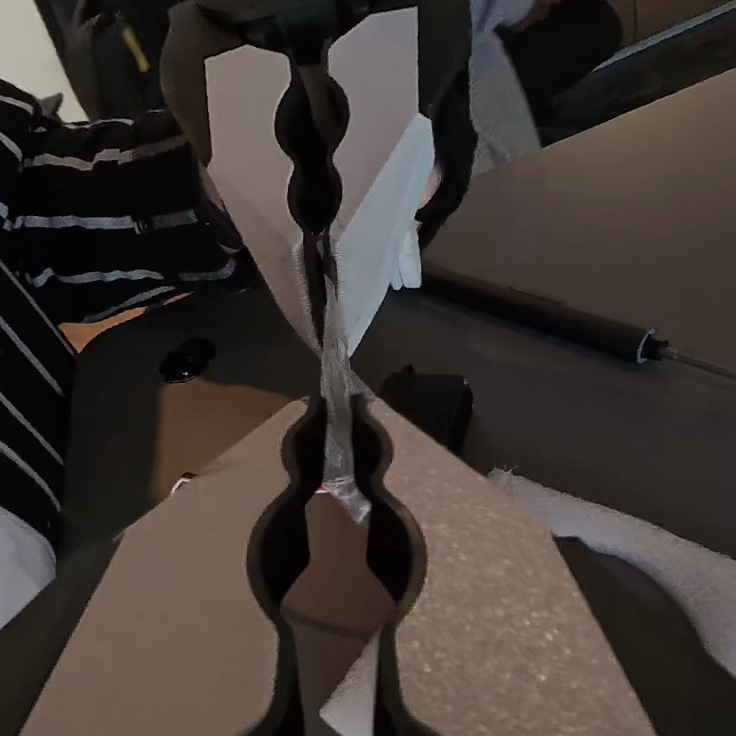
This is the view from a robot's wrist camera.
> How far away from the viewer does the point at (631, 20) sit?
A) 261.0 cm
B) 76.1 cm
C) 141.0 cm
D) 483.2 cm
A) 261.0 cm
> distance from camera to the point at (49, 337)?
A) 87.9 cm
B) 182.0 cm
C) 376.7 cm
D) 42.5 cm
D) 42.5 cm
> How far do you reckon the point at (49, 337) is from the point at (709, 51)?
A) 1822.1 cm
B) 955.8 cm
C) 263.0 cm
D) 501.4 cm
C) 263.0 cm
> Which is closer to where the photo was taken from, the point at (244, 75) or the point at (116, 242)?
A) the point at (116, 242)
B) the point at (244, 75)
B) the point at (244, 75)
> Tell me how far into the scene the point at (482, 396) sits, measured from the camera.
A) 68.8 cm
B) 32.9 cm
C) 144.0 cm
D) 15.7 cm
B) 32.9 cm
> What is the direct line distance between the point at (631, 20) and the point at (116, 242)?
A) 263.4 cm
B) 477.5 cm
A) 263.4 cm
> How much distance separates the camera from the point at (709, 51)?
A) 144.2 cm
B) 82.9 cm
C) 250.8 cm
D) 47.7 cm
C) 250.8 cm
